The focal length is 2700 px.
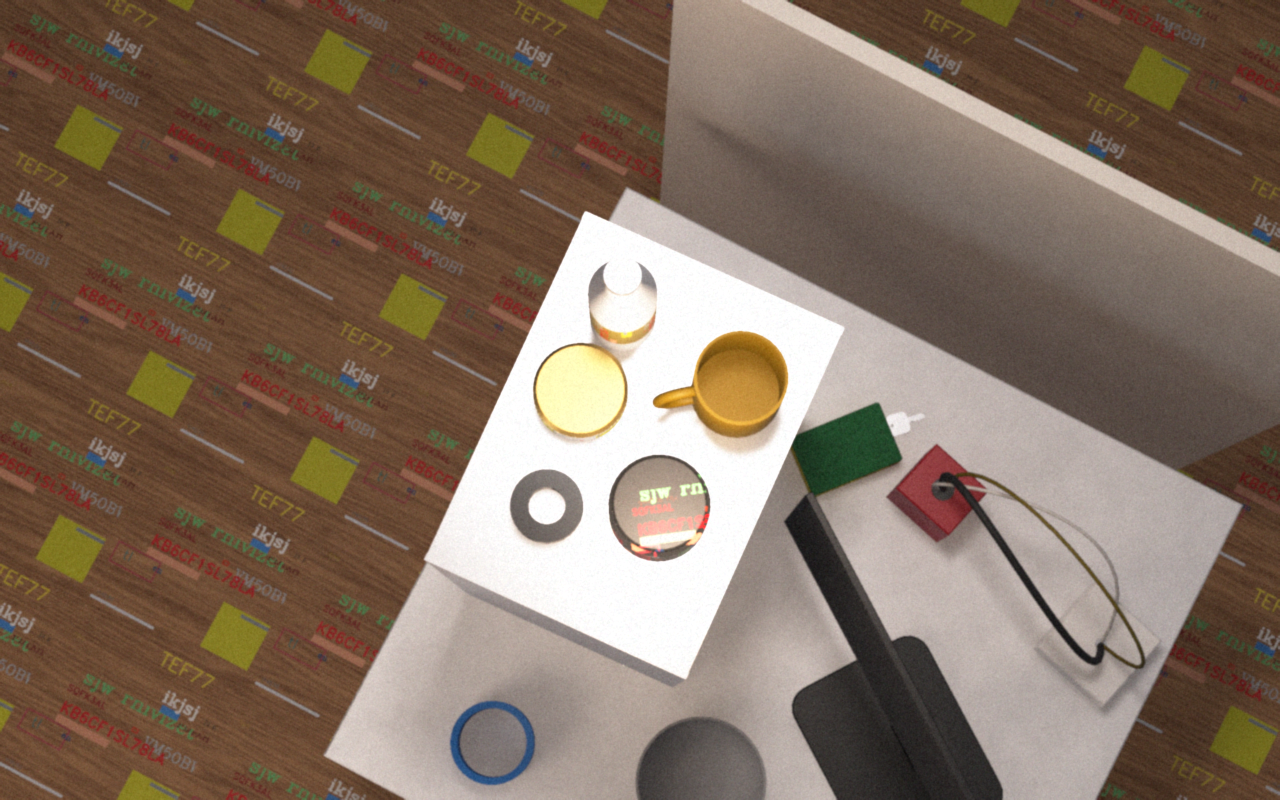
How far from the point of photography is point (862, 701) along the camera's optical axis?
9.901 ft

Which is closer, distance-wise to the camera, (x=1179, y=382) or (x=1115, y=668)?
(x=1115, y=668)

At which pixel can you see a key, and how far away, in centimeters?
(901, 422), 306.2 centimeters

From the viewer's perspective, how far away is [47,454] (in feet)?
12.771

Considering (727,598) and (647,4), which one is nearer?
(727,598)

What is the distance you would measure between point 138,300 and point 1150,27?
1.532 metres

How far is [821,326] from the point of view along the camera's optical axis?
2.419m

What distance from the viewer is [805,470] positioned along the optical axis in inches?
118.91

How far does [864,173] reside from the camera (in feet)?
9.872

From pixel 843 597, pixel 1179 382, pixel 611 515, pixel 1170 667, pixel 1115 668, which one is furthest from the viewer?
pixel 1170 667

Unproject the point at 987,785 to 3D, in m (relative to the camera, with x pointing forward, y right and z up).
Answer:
(3.008, 0.386, -0.429)

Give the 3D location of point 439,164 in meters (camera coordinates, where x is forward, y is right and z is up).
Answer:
(3.945, -0.292, 0.344)

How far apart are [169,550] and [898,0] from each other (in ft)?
4.362

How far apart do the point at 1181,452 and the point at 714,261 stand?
85.6cm

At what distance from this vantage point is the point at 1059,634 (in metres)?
2.861

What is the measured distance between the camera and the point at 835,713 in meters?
3.016

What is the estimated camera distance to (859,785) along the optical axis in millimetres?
3007

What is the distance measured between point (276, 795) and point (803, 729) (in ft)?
3.599
